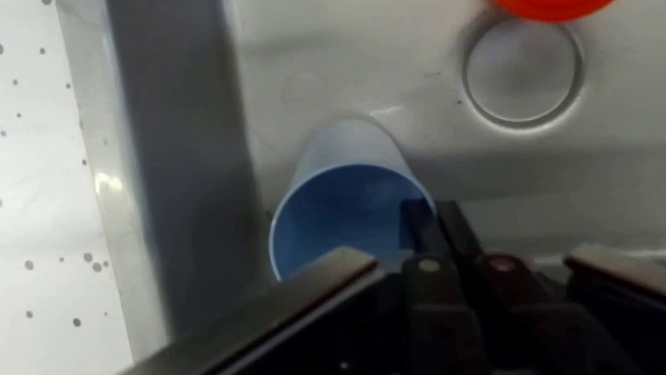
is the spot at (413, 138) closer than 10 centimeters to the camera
nope

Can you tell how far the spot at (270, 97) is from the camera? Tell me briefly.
22.4 centimeters or so.

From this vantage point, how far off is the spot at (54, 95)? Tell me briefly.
17.3 centimeters from the camera.

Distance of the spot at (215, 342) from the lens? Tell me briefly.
9.9 centimeters or so.

